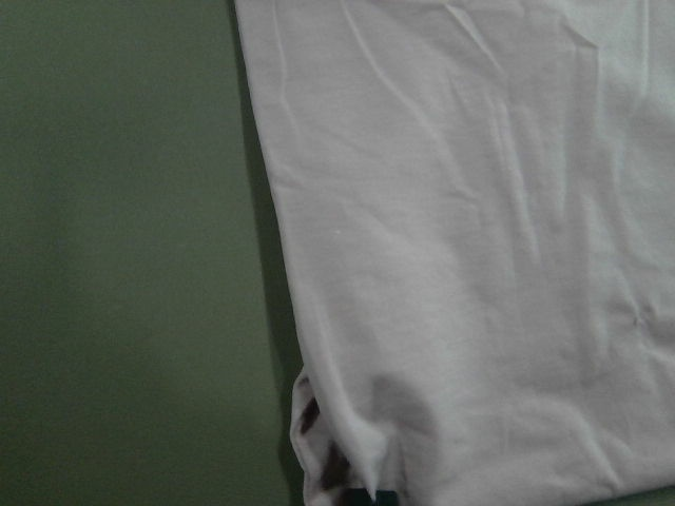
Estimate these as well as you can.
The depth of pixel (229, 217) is 0.180 metres.
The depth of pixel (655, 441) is 0.181 metres.
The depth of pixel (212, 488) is 0.164 metres.
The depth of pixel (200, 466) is 0.164 metres.
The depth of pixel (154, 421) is 0.165 metres.
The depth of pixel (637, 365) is 0.185 metres.
